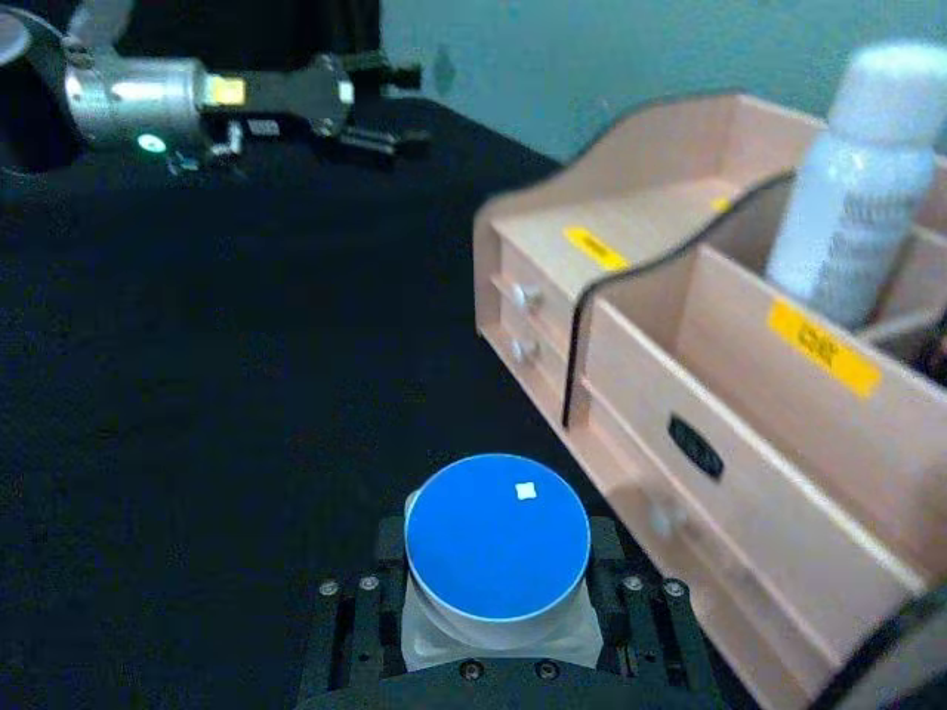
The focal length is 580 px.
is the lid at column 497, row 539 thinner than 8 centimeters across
yes

